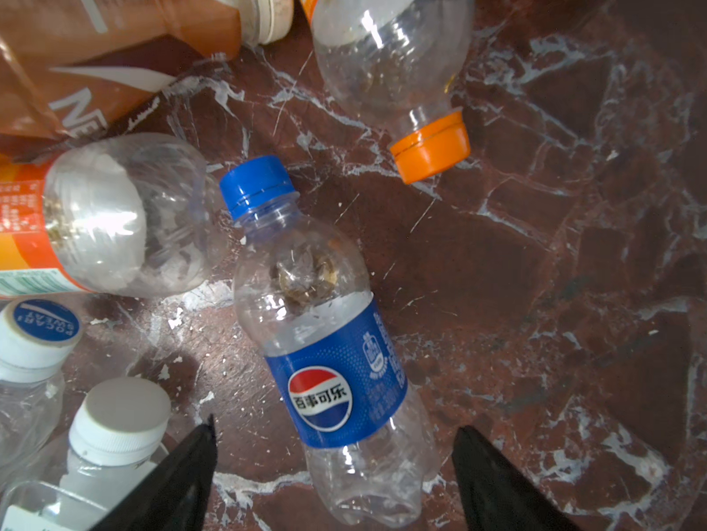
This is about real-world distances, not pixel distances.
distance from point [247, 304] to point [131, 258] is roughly 4 cm
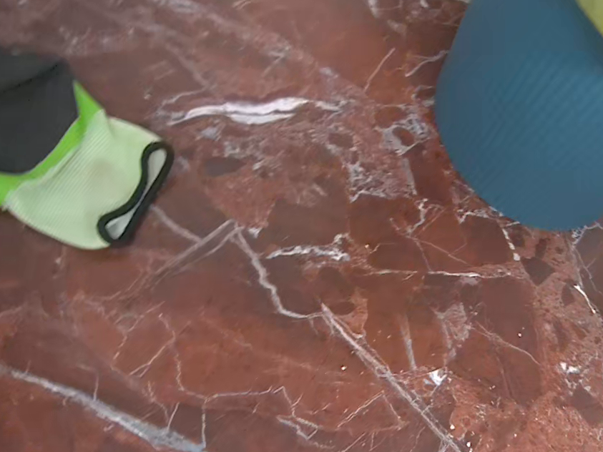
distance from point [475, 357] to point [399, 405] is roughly 7 cm
